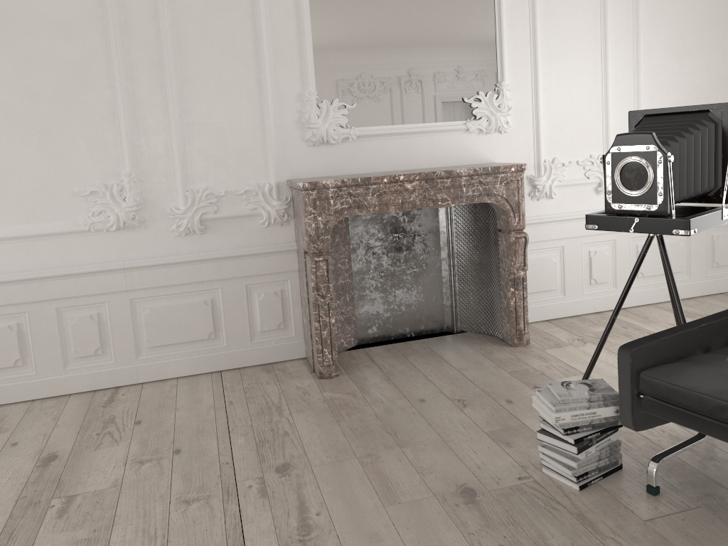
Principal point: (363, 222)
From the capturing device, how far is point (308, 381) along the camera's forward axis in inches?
154

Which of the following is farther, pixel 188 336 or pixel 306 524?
pixel 188 336

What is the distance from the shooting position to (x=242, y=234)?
4168 millimetres

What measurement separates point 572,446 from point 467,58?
9.29ft

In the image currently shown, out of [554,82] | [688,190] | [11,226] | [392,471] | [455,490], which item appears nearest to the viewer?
[455,490]

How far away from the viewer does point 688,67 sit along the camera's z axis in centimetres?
495

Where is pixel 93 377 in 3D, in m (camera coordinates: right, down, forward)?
(-1.72, 0.98, 3.99)

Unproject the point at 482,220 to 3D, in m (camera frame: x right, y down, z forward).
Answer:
(0.85, -0.01, 4.49)

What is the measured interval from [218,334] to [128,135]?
4.62 feet

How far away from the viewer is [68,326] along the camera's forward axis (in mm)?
3940

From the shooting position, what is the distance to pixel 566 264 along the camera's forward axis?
483 cm

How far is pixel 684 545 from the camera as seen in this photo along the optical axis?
2.16 m

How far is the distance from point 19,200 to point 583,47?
400cm

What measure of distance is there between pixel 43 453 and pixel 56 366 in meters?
0.86

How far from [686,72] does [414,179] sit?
261 cm

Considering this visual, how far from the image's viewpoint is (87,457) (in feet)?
10.2

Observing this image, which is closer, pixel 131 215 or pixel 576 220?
pixel 131 215

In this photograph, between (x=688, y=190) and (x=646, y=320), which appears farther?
(x=646, y=320)

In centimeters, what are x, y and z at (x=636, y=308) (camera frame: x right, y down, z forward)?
(217, 68, 500)

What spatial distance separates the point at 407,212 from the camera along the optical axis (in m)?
4.57

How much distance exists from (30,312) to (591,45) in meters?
4.28

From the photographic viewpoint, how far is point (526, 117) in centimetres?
463

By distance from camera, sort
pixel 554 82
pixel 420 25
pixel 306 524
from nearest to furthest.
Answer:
pixel 306 524 < pixel 420 25 < pixel 554 82
